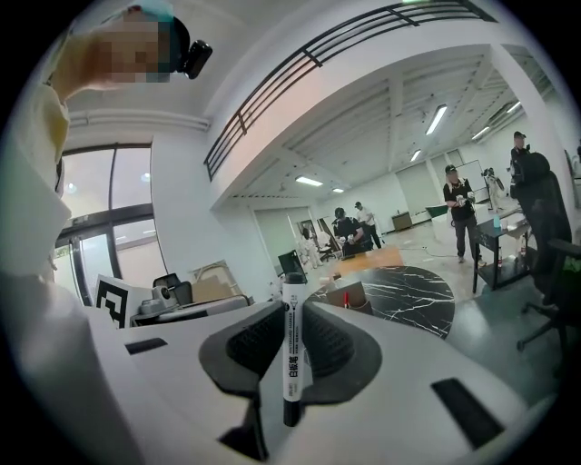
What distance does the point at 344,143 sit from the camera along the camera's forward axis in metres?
2.59

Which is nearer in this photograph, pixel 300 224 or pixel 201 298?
pixel 201 298

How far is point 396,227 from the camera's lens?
17.459 feet

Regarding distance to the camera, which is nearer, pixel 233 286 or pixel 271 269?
pixel 233 286

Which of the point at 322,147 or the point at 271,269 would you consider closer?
the point at 322,147

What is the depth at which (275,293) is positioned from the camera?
357.7 cm

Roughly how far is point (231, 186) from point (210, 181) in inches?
52.20

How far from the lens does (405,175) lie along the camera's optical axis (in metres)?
4.70

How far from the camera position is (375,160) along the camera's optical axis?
3943 mm

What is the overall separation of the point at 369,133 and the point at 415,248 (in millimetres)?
3330

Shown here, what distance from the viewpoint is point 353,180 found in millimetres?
5468

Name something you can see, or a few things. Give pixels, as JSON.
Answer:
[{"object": "black cap", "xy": [290, 414]}]

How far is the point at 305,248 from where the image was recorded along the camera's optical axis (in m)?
5.24

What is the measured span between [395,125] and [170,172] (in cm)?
507.9

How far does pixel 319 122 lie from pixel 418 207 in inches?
227.34

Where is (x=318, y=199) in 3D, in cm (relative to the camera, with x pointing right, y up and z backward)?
(123.8, 159.4, -646.3)

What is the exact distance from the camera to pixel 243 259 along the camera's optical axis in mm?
3348

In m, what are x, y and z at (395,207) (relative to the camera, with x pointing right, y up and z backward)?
(4.471, 1.080, -5.112)
